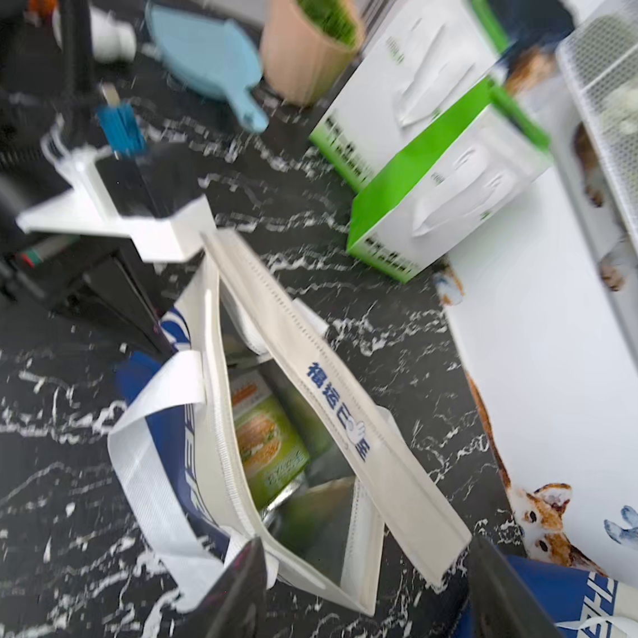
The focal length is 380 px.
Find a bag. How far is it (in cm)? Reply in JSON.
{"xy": [478, 156], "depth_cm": 42.3}
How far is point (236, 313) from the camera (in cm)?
18.4
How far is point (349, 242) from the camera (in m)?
0.57
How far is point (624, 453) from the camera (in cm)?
53.5
